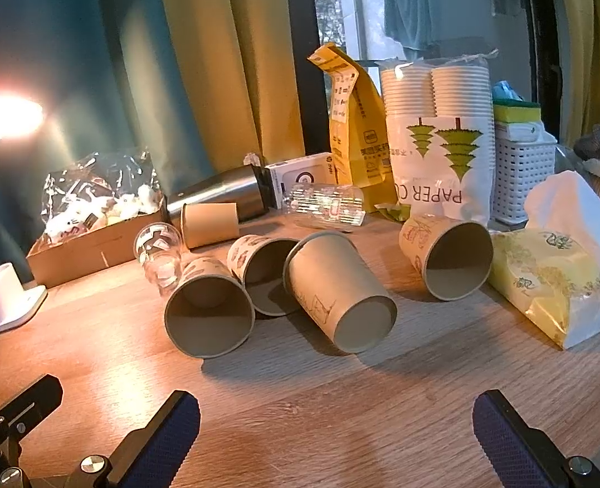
(1) Locate the tissue pack with one point.
Solution: (557, 279)
(2) Locate a steel flask with one point.
Solution: (218, 196)
